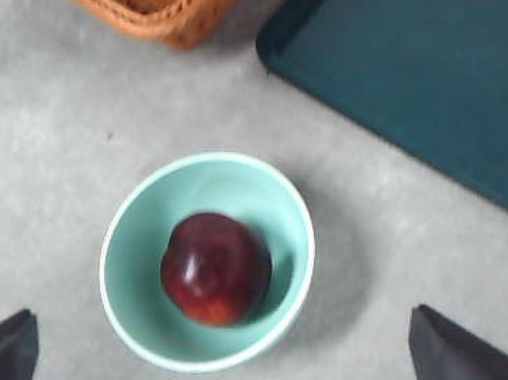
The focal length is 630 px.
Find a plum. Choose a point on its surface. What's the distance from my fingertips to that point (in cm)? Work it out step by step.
Where the fingertips would meet: at (228, 327), depth: about 12.3 cm
Plum: at (216, 269), depth: about 33.5 cm
Ahead = object depth - fingertip depth = 33.5 - 12.3 = 21.2 cm
Right of the fingertips: about -0.5 cm
Down from the fingertips: about 2.0 cm
Straight-line distance = sqrt(ahead^2 + right^2 + down^2) = sqrt(21.2^2 + (-0.5)^2 + 2.0^2) = 21.3 cm
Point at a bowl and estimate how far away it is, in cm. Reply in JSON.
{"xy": [131, 227], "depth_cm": 37.9}
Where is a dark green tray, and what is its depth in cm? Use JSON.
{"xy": [480, 66], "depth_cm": 39.8}
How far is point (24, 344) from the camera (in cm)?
11.5
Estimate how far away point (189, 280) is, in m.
0.34
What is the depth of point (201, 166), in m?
0.38
